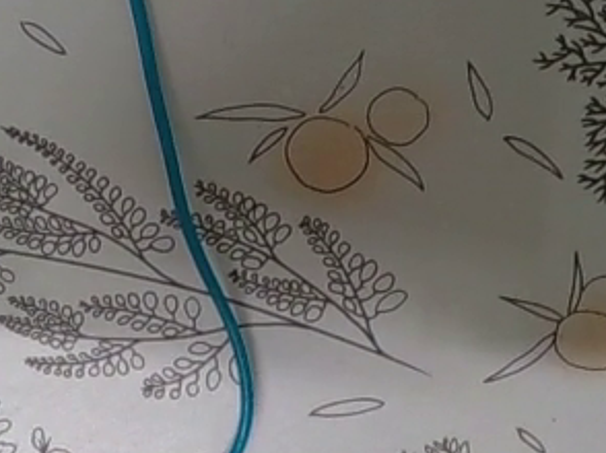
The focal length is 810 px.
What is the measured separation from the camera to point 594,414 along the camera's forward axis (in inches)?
4.92

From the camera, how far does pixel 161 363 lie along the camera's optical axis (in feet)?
0.394

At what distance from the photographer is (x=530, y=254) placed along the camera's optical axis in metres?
0.119

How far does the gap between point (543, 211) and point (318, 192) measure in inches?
1.25

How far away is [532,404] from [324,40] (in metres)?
0.062

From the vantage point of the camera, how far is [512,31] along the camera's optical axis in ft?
0.370

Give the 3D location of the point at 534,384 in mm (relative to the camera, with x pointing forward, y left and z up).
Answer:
(123, -34, -24)

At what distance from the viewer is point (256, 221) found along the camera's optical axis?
116 mm

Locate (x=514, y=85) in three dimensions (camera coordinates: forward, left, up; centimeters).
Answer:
(11.4, -2.8, 1.9)

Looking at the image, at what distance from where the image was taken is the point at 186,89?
11.2 cm

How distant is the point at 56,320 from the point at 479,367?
0.208 ft

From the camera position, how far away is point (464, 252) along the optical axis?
119 millimetres

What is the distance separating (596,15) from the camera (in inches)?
4.45

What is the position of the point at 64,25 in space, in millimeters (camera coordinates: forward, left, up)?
(109, 33, 28)

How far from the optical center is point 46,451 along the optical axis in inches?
4.81

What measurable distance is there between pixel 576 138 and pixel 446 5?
26mm

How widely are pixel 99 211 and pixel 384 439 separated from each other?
55 mm
